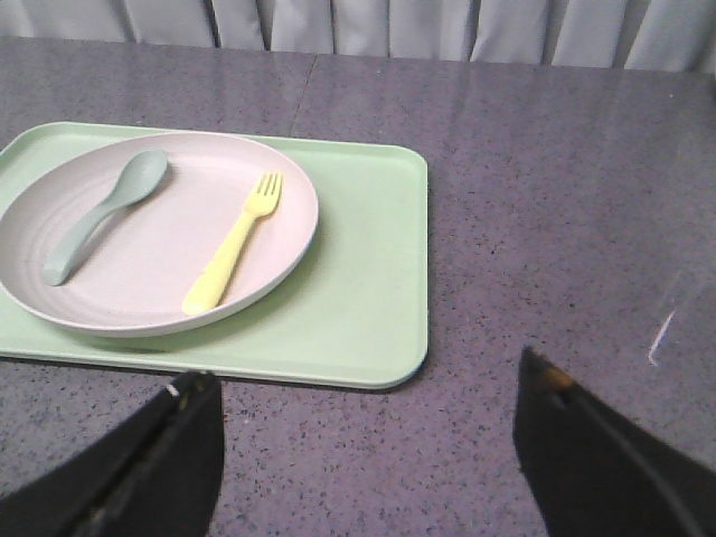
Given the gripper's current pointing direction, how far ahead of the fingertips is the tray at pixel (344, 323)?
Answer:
About 22.6 cm
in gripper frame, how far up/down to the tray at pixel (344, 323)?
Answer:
Down by 9.9 cm
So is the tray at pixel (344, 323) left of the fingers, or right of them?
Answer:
Left
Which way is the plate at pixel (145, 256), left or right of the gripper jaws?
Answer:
Left
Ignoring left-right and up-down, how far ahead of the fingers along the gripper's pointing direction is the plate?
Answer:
About 28.2 cm
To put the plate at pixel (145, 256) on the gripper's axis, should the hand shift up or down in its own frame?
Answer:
Down
